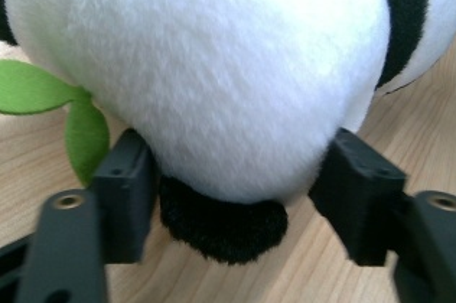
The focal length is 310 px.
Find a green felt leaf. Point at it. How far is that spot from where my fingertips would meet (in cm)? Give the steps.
Where the fingertips would meet: pixel (230, 147), depth: about 11.2 cm
Green felt leaf: pixel (7, 87), depth: about 10.6 cm
Forward = object depth - fingertip depth = 10.6 - 11.2 = -0.6 cm
Right of the fingertips: about -7.6 cm
Down from the fingertips: about -2.0 cm
Total distance = sqrt(forward^2 + right^2 + down^2) = sqrt((-0.6)^2 + (-7.6)^2 + (-2.0)^2) = 7.9 cm
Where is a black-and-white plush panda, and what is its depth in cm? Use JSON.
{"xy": [237, 58], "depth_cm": 8.8}
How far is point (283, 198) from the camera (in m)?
0.093
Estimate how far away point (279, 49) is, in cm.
8.9
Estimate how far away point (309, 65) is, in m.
0.091
